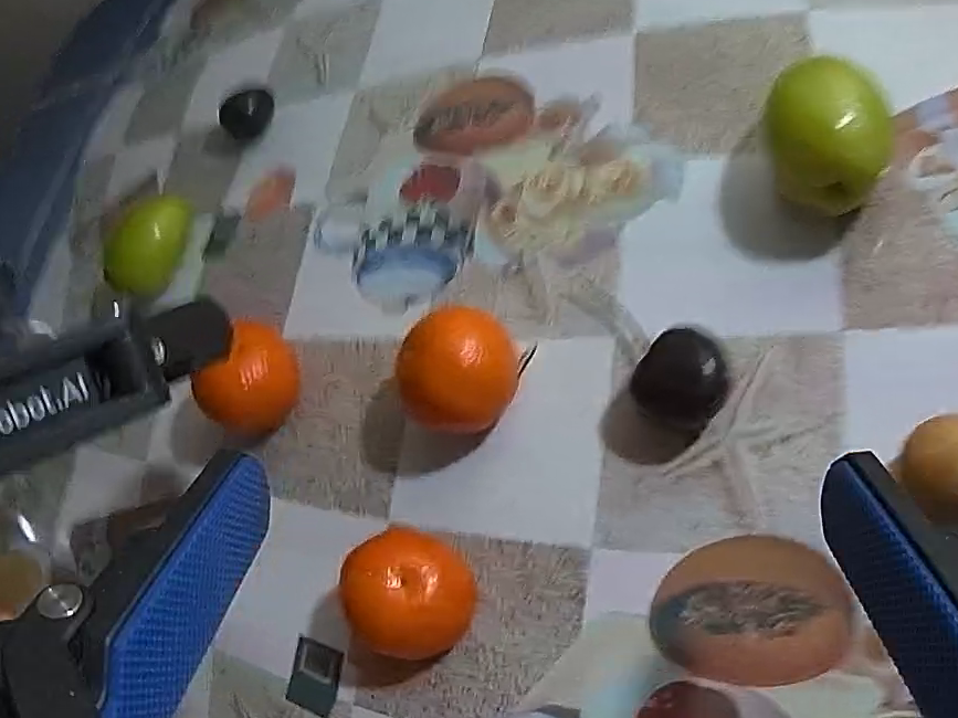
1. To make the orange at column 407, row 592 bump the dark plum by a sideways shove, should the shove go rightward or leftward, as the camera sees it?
rightward
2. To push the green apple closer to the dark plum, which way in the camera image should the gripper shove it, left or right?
left
